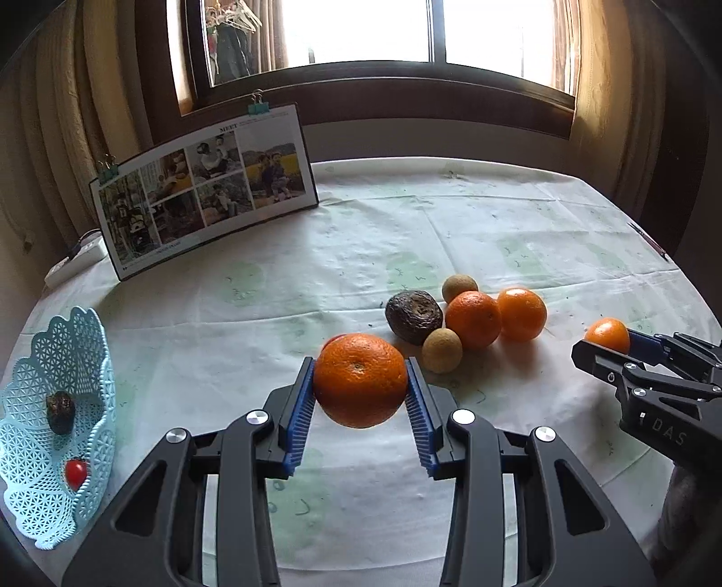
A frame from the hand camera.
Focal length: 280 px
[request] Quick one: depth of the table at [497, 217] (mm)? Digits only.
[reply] 309
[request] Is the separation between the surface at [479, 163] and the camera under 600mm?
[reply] Yes.
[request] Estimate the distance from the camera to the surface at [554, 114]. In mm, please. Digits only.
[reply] 569
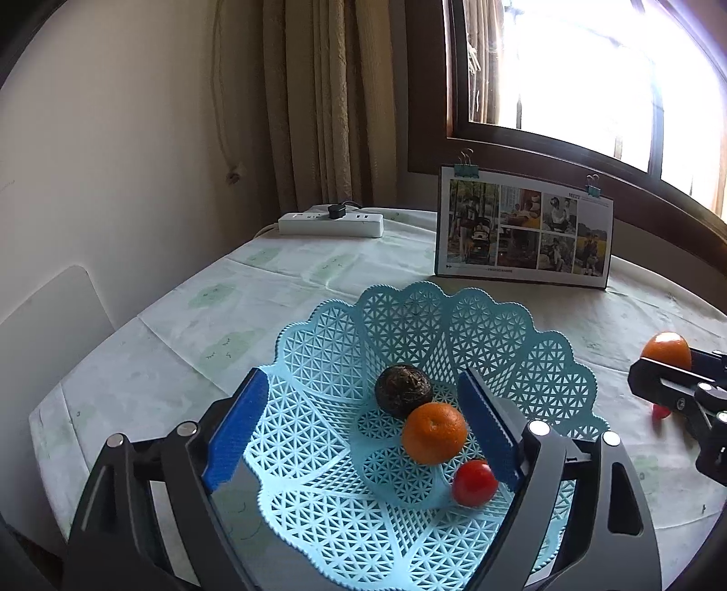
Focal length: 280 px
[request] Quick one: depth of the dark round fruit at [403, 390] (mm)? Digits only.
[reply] 177
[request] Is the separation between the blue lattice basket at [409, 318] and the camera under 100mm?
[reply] No.
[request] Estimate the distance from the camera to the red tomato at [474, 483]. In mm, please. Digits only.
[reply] 120
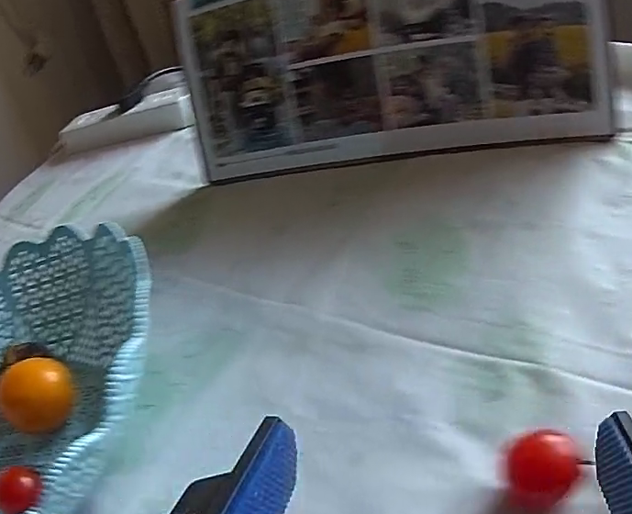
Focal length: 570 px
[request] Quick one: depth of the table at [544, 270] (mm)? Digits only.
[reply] 250
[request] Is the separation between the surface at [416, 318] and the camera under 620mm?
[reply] Yes.
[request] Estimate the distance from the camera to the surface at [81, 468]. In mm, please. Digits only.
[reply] 185
